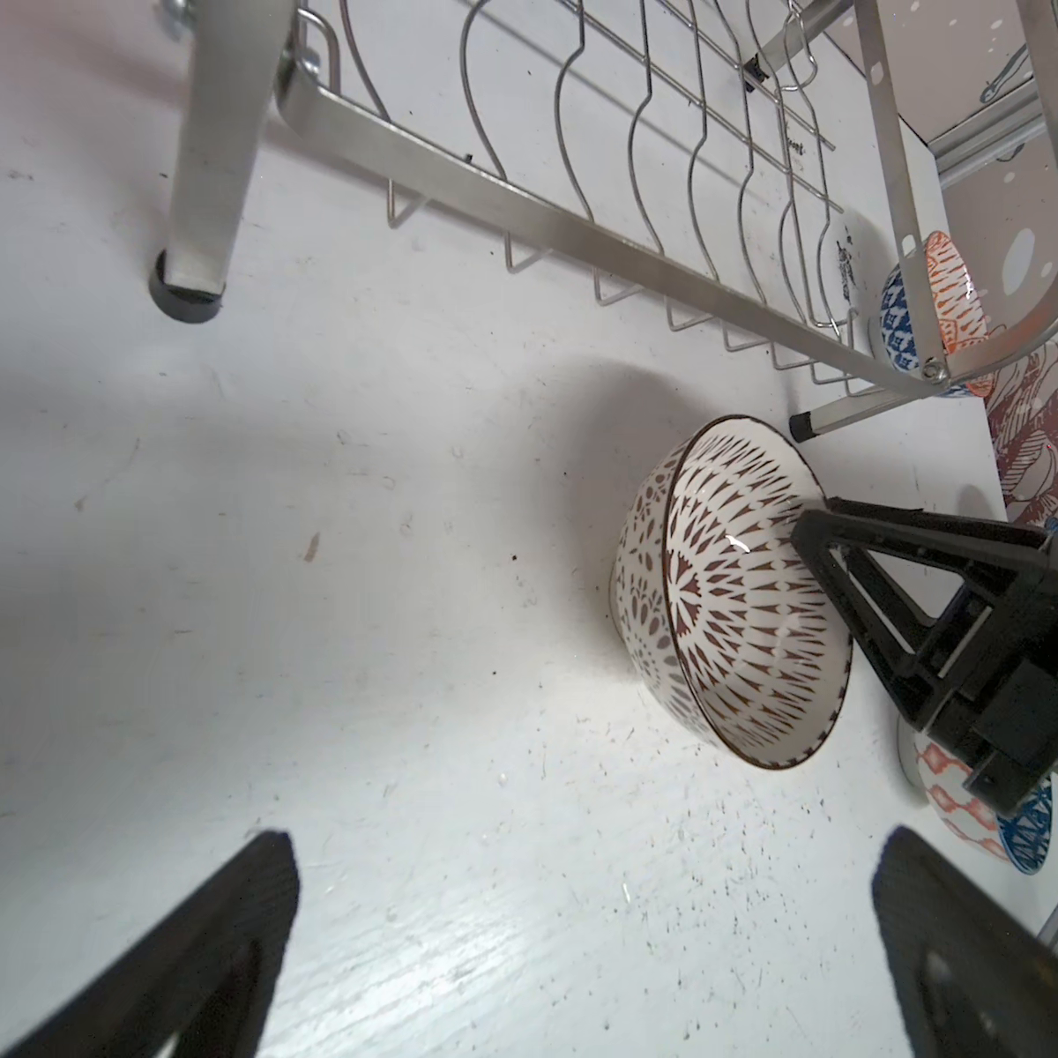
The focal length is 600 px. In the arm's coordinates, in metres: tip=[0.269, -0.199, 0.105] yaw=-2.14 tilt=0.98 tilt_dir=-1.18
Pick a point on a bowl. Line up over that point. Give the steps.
Bowl: at (729, 626)
Spot straight below the gripper: (352, 794)
Offset right in the image ≈ 0.150 m
Offset up in the image ≈ 0.052 m
Image right, in the arm's axes = (cos(yaw), sin(yaw)) = (cos(-2.14), sin(-2.14)) = (-0.539, -0.842)
Image up, in the arm's axes = (-sin(yaw), cos(yaw)) = (0.842, -0.539)
Move = offset right × image right + offset up × image up = 0.150 × (-0.539, -0.842) + 0.052 × (0.842, -0.539) = (-0.037, -0.154) m
New position = tip + move = (0.269, -0.199) + (-0.037, -0.154) = (0.232, -0.353) m
Length of the move = √((-0.037)² + (-0.154)²) = 0.158 m
Lined up before the move (within 0.02 m)? 0.158 ≥ 0.02, so no
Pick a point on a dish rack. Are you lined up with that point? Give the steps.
Dish rack: at (747, 134)
Spot straight below the gripper: (352, 794)
Offset right in the image ≈ 0.201 m
Offset up in the image ≈ 0.337 m
Image right, in the arm's axes = (cos(yaw), sin(yaw)) = (cos(-2.14), sin(-2.14)) = (-0.539, -0.842)
Image up, in the arm's axes = (-sin(yaw), cos(yaw)) = (0.842, -0.539)
Move = offset right × image right + offset up × image up = 0.201 × (-0.539, -0.842) + 0.337 × (0.842, -0.539) = (0.175, -0.351) m
New position = tip + move = (0.269, -0.199) + (0.175, -0.351) = (0.444, -0.550) m
Length of the move = √(0.175² + (-0.351)²) = 0.392 m
Lined up (within 0.02 m)? 0.392 ≥ 0.02, so no
